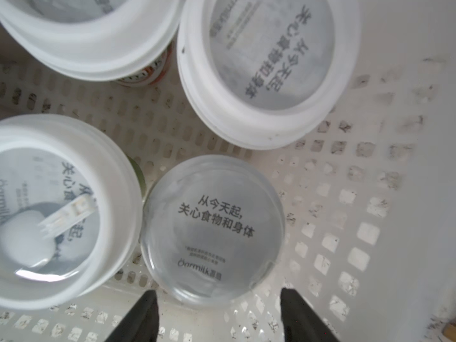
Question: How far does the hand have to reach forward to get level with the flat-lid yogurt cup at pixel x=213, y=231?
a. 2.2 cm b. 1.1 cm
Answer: a

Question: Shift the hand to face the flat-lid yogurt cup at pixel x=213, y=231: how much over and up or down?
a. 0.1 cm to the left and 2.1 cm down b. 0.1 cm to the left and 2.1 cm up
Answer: b

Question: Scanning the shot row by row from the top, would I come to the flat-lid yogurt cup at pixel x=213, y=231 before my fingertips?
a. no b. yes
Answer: b

